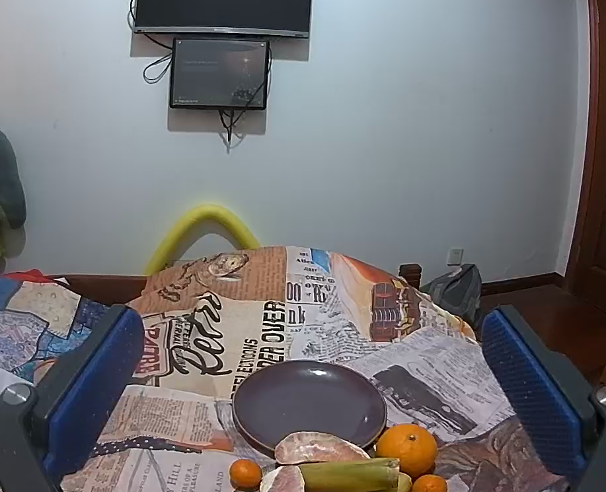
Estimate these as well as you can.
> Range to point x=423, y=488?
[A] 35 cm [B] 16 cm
A
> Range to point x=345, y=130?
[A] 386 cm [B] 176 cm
B
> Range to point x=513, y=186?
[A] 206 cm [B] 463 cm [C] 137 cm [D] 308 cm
A
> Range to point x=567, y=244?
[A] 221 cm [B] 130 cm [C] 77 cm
A
